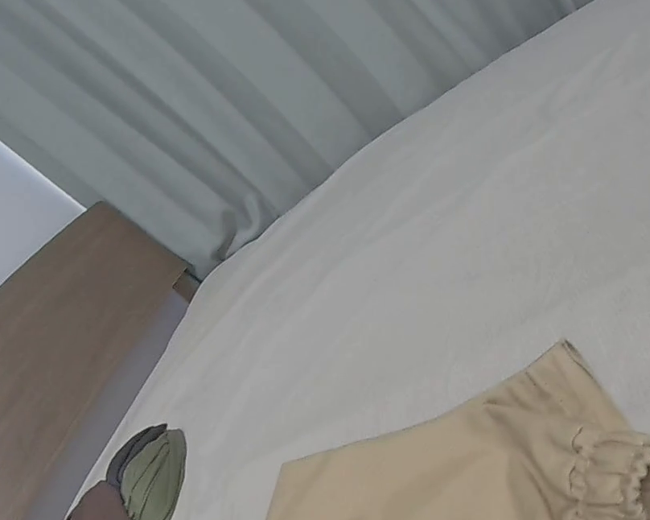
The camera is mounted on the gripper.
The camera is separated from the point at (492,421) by 170mm.
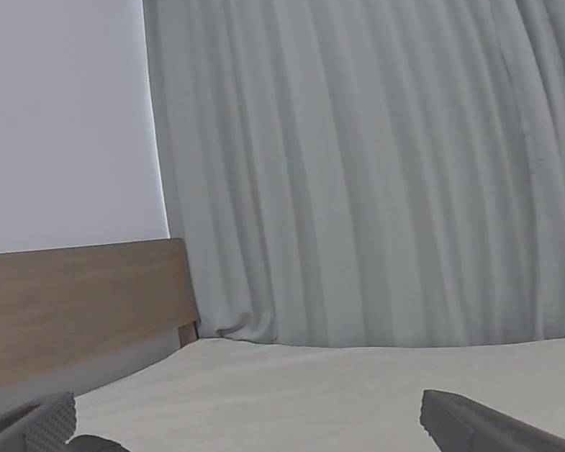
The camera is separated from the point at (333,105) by 1370mm.
